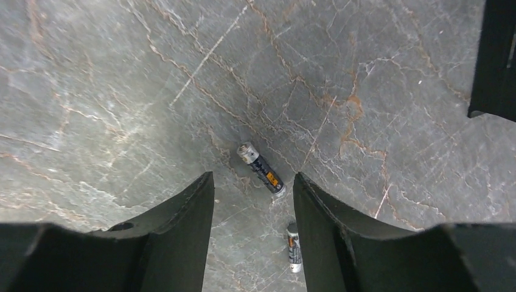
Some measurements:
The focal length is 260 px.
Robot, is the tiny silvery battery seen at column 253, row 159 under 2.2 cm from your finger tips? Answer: Yes.
